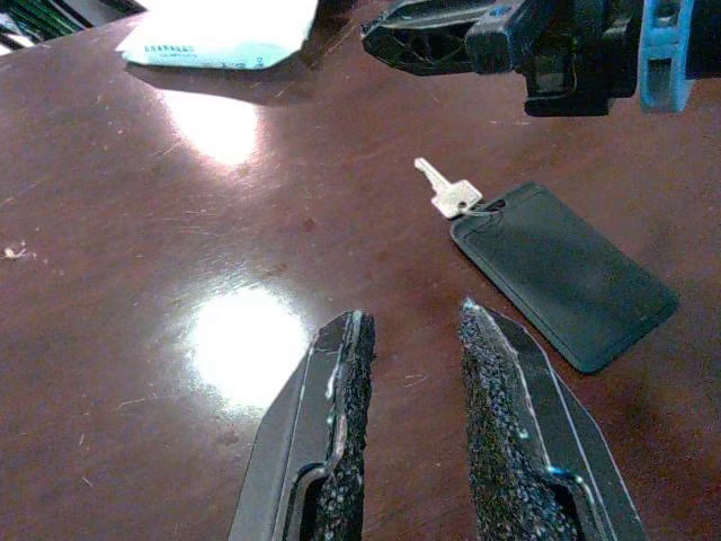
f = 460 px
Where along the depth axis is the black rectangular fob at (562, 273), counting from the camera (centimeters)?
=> 23.1
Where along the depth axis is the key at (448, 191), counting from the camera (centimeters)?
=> 27.2
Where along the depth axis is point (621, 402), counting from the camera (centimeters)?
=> 19.4
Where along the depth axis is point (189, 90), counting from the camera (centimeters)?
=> 36.2
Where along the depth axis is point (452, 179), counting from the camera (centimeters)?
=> 27.7
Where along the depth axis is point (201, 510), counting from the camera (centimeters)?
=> 19.0
